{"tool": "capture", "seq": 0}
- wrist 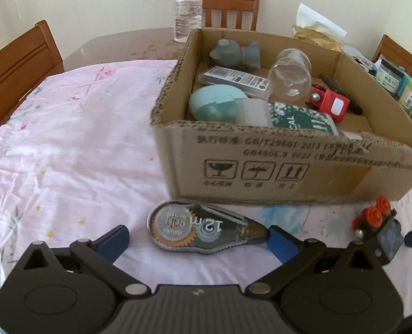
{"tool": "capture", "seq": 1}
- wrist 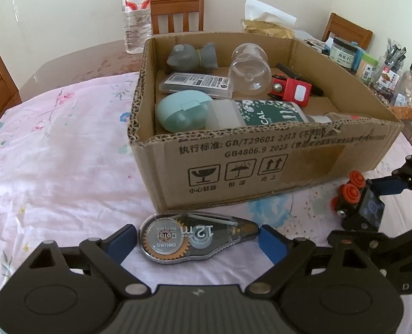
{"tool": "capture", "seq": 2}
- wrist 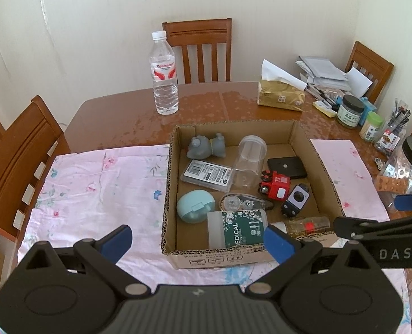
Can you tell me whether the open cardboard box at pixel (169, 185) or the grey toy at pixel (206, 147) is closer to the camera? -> The open cardboard box
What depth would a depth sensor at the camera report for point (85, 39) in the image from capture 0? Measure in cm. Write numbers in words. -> One hundred one centimetres
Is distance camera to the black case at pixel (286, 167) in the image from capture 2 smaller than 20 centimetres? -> No
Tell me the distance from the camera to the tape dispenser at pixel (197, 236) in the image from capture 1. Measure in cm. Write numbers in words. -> Fourteen centimetres
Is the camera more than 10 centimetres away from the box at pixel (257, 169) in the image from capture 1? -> Yes
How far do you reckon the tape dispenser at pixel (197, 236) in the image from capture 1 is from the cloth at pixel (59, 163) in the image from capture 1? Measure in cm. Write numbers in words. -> Seventeen centimetres
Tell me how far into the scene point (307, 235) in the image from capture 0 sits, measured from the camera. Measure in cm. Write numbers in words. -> Fifteen centimetres
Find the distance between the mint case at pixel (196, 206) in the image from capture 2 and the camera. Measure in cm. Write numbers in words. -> Thirty-one centimetres
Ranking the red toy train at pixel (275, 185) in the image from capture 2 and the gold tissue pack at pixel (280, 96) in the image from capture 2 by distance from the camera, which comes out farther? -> The gold tissue pack
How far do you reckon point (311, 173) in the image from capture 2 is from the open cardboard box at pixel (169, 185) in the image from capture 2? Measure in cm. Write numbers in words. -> Twenty-five centimetres
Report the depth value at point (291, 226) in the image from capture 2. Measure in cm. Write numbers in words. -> Twenty-six centimetres
